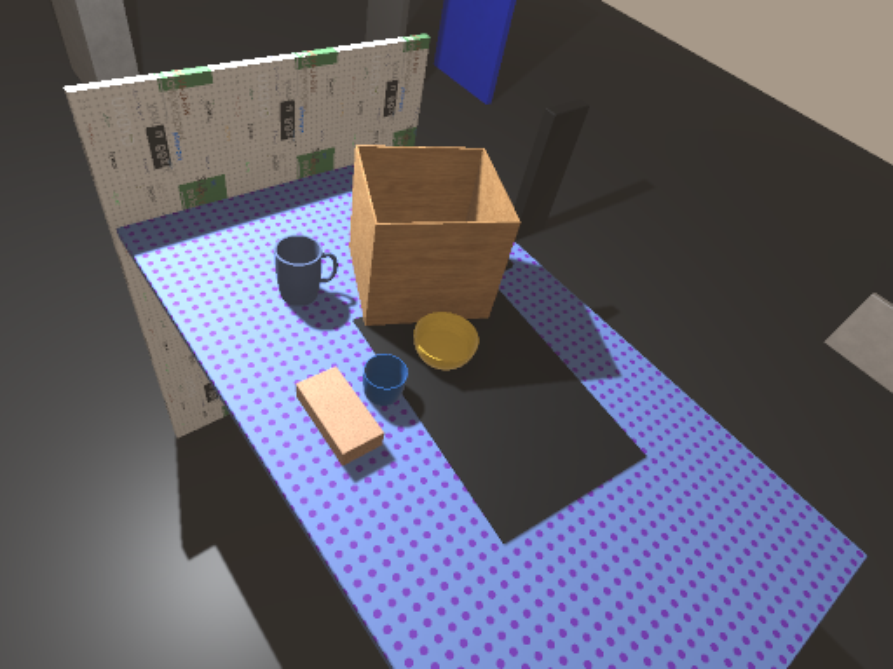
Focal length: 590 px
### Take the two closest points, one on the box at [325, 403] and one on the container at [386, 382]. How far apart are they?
2.4 cm

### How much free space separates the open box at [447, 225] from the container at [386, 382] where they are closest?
12.3 cm

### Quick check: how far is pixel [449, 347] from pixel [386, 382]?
16.1 cm

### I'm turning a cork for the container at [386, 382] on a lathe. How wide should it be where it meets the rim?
7.7 cm

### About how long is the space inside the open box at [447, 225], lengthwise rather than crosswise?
26.5 cm

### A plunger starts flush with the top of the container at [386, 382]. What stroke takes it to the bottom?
5.5 cm

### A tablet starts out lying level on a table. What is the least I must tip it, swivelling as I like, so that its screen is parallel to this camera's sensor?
42°

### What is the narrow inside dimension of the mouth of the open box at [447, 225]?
23.8 cm

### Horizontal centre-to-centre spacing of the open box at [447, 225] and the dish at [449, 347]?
20.3 cm

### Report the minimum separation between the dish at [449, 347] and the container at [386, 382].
5.7 cm

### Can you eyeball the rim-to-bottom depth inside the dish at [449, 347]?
4.1 cm

